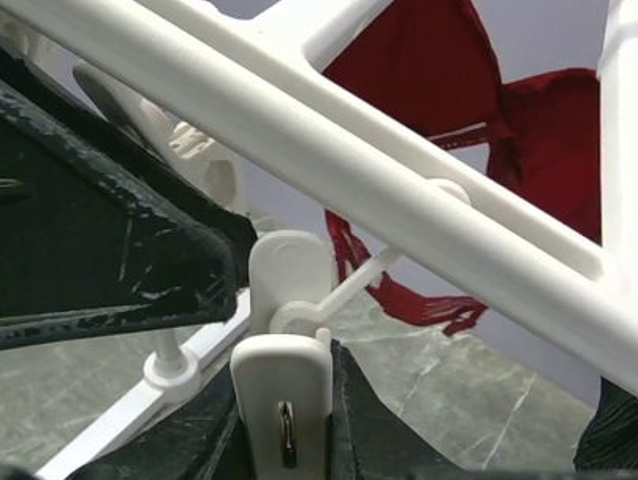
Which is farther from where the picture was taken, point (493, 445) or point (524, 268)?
point (493, 445)

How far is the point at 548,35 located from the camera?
0.534 meters

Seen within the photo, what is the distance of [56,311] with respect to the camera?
10.4 cm

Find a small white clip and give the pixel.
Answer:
(288,414)

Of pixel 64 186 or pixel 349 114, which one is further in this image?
pixel 349 114

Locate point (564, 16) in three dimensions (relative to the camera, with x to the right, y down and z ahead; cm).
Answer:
(20.0, -18.1, 51.9)

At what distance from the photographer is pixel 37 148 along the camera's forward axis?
3.97 inches

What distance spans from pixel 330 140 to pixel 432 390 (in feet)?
1.890

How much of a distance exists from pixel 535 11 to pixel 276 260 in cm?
49.9

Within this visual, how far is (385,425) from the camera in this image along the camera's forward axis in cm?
9.3

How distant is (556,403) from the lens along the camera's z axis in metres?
0.643

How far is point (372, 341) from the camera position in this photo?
27.83 inches

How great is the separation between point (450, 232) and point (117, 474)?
0.257 feet

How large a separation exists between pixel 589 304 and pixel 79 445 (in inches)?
21.46

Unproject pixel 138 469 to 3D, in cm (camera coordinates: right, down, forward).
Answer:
(-2.2, 2.8, 7.5)

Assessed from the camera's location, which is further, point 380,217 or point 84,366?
point 84,366

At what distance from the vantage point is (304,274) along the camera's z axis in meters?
0.114

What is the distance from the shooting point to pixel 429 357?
0.689 meters
